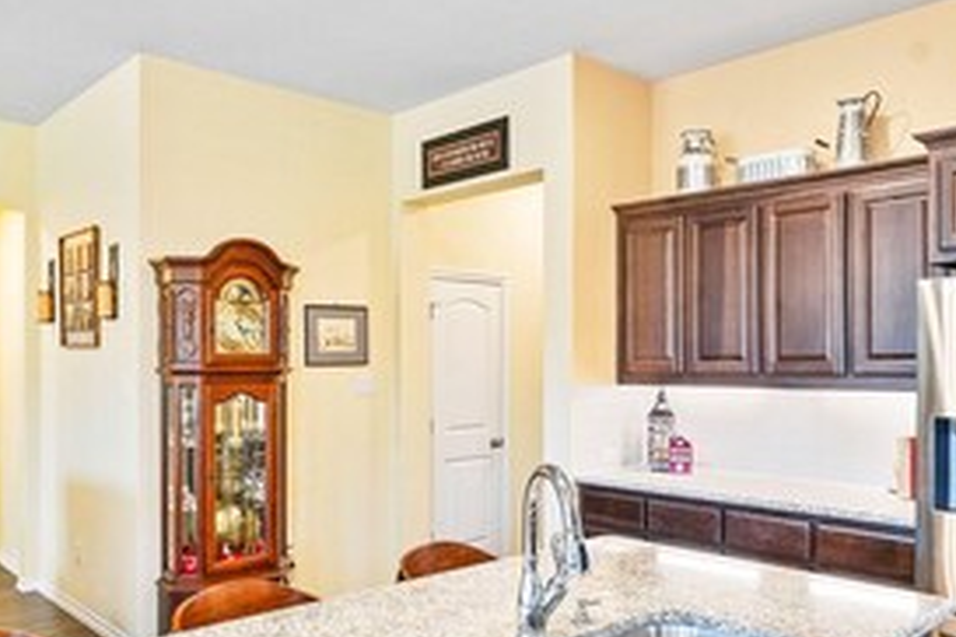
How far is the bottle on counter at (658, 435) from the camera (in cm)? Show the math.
Edges: (662, 389), (659, 472)
Actual size: about 41.1 cm
Apparent size = sqrt((662 - 659)^2 + (472 - 389)^2) = 83 px
Focal length: about 890 px
Distance = focal length * actual size / apparent size = 890 * 41.1 / 83 = 440.7 cm
